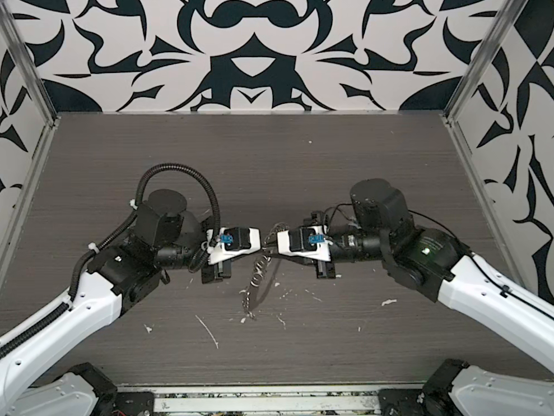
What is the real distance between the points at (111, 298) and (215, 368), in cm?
38.1
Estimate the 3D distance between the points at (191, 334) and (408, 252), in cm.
48.5
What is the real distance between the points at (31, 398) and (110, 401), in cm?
15.3
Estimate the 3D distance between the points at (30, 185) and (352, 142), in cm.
88.6
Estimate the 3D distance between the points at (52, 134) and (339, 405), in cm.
99.0
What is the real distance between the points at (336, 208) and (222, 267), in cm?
19.6
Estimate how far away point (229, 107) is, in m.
1.26
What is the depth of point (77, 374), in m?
0.65
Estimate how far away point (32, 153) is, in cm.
119.2
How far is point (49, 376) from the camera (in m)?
0.49
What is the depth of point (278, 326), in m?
0.86
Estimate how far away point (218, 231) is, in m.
0.60
